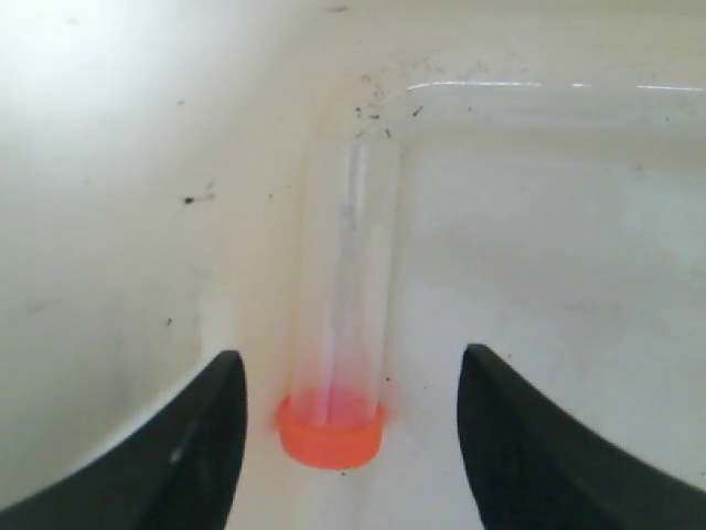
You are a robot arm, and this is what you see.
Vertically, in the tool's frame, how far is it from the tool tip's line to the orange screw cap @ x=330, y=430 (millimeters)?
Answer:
46 millimeters down in the wrist view.
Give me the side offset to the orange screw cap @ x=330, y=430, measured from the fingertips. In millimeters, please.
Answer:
Roughly 6 millimeters left.
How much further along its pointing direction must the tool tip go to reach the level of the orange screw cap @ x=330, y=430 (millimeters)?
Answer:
Roughly 41 millimeters ahead of the tips.
